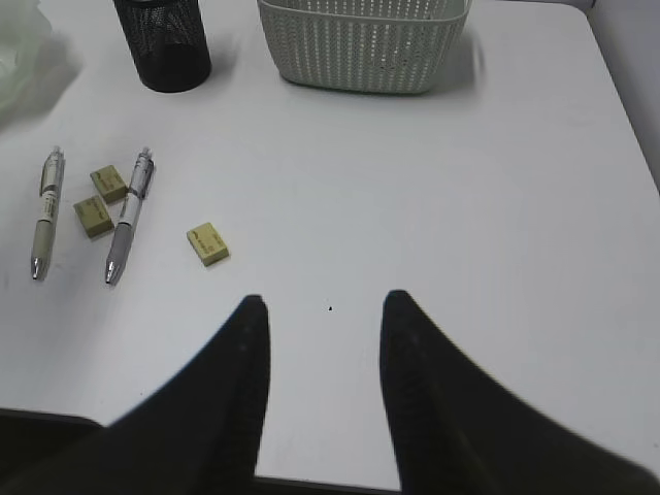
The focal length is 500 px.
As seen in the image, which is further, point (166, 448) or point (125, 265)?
point (125, 265)

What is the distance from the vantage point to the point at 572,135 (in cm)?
48.3

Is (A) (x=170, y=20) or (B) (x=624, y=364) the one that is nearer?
(B) (x=624, y=364)

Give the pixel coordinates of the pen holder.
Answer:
[163, 42]

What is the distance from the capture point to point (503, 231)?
0.413 m

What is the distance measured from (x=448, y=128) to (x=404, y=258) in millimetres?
161

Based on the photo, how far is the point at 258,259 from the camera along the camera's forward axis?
393mm

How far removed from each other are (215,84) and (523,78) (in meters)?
0.322

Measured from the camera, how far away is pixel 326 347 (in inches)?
13.78

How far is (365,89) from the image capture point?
51.2 cm

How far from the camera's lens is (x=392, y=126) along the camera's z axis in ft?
1.607

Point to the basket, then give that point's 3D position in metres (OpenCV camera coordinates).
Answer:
(361, 46), at (0.027, -0.166, 0.464)

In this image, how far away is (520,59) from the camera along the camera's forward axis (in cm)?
55.7

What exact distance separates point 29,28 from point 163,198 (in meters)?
0.263

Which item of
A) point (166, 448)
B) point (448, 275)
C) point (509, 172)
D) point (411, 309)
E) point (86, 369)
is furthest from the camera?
point (509, 172)

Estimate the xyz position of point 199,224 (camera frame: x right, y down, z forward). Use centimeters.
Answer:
(-10.8, -0.4, 41.4)

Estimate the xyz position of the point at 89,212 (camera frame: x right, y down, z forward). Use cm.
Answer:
(-19.4, -1.3, 40.6)

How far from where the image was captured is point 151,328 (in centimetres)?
35.7

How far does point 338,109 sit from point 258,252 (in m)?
0.185
